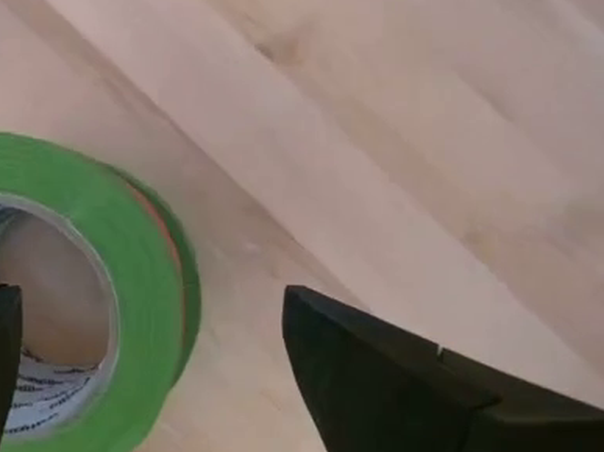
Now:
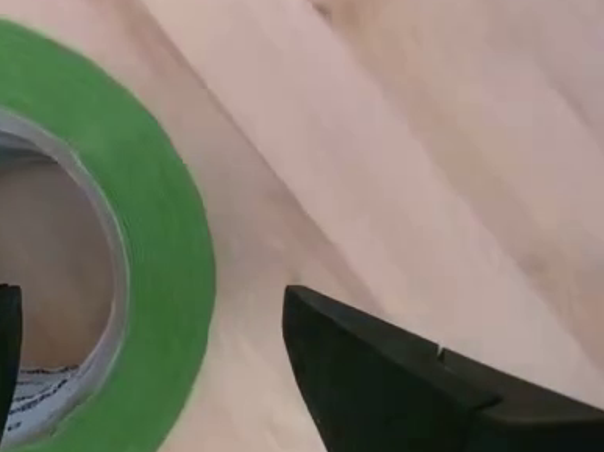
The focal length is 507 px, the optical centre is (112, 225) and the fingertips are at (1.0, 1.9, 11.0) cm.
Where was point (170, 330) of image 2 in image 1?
[149, 338]
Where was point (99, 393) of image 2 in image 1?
[108, 388]
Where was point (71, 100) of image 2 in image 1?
[58, 183]
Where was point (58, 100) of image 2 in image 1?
[49, 184]
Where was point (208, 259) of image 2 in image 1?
[176, 284]
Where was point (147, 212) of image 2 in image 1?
[124, 257]
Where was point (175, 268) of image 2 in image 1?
[148, 294]
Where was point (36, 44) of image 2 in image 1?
[29, 146]
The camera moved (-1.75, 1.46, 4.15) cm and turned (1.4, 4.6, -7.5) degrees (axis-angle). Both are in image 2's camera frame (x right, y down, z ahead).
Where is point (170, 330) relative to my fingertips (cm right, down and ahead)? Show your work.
In image 1: (149, 338)
Lens distortion: small
With the camera's turn undone = (149, 338) rotated by (-1.4, -4.6, 7.5) degrees = (93, 352)
Shift in x = 93 - 170 = -77 px
Pixels from centre = 93 - 112 = -19 px
Depth = (focal length × move right - pixels from centre × move ahead) / shift = (507 × (-1.75) - (-19) × 4.15) / (-77) = (-887.25 - (-78.85)) / (-77) = -808.4 / (-77) = 10.5 cm
Right of the camera = (x - centre x) × depth / focal length = (170 - 112) × 10.5 / 507 = 1.2 cm
Down from the camera = (y - centre y) × depth / focal length = (330 - 225) × 10.5 / 507 = 2.2 cm
Offset = (right, down, depth) - fingertips = (1.2, 2.2, 10.5) - (1.0, 1.9, 11.0) = (0.2, 0.3, -0.5) cm
Would closing now pinch that exact spot? yes
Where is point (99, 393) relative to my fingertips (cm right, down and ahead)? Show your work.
In image 1: (108, 388)
Lens distortion: small
With the camera's turn undone = (108, 388) rotated by (-1.4, -4.6, 7.5) degrees = (45, 398)
Shift in x = 45 - 99 = -54 px
Pixels from centre = 45 - 112 = -67 px
Depth = (focal length × move right - pixels from centre × move ahead) / shift = (507 × (-1.75) - (-67) × 4.15) / (-54) = (-887.25 - (-278.05)) / (-54) = -609.2 / (-54) = 11.3 cm
Right of the camera = (x - centre x) × depth / focal length = (99 - 112) × 11.3 / 507 = -0.3 cm
Down from the camera = (y - centre y) × depth / focal length = (393 - 225) × 11.3 / 507 = 3.7 cm
Offset = (right, down, depth) - fingertips = (-0.3, 3.7, 11.3) - (1.0, 1.9, 11.0) = (-1.3, 1.8, 0.3) cm
Would closing now pinch that exact spot? no
